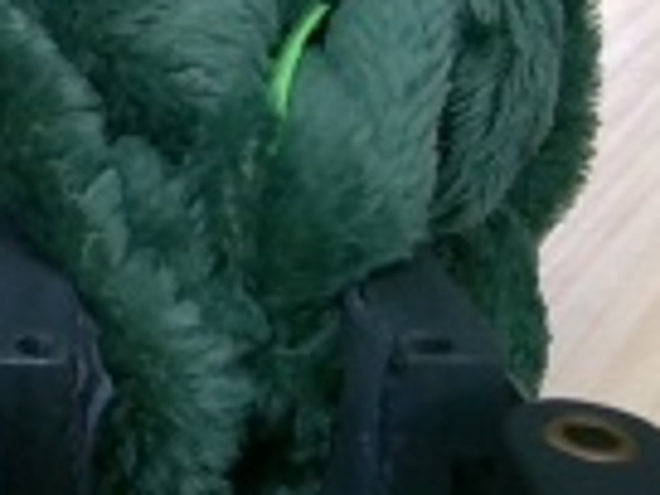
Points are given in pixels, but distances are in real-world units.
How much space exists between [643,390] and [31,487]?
269 millimetres

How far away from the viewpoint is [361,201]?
0.086 metres

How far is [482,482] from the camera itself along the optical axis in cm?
7.8

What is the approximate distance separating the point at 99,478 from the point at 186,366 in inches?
0.48

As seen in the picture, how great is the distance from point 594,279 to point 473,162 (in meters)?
0.229

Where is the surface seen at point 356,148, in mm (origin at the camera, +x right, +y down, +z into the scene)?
(2, -8, 85)

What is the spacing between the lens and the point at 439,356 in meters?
0.080

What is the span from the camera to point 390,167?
87 mm

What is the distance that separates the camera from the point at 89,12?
0.076 meters

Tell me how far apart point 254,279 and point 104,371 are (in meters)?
0.014

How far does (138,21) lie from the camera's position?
7.5cm

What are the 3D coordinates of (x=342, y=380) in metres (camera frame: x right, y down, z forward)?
(0.001, 0.011, 0.089)

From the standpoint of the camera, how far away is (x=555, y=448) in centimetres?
7.5

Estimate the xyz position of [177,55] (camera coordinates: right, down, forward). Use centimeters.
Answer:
(-1.1, -1.4, 7.5)

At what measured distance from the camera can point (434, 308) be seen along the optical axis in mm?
87

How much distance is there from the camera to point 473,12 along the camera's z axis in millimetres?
104
